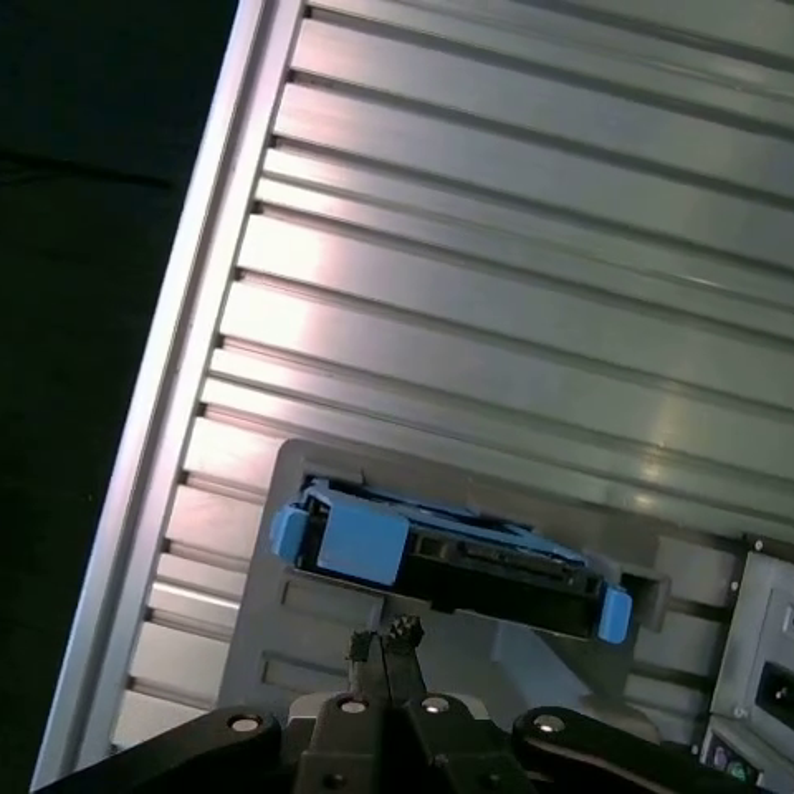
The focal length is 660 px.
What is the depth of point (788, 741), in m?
0.314
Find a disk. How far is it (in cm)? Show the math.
Location: (450, 554)
Endpoints: (278, 517), (634, 608)
Size in the image = √((634 - 278)² + (608 - 517)²) = 367 px
Actual size ≈ 11.5 cm
Distance from the camera = focal length × actual size / size in the image = 660 × 11.5 / 367 = 20.7 cm
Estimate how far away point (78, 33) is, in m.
1.217
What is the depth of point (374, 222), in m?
0.374
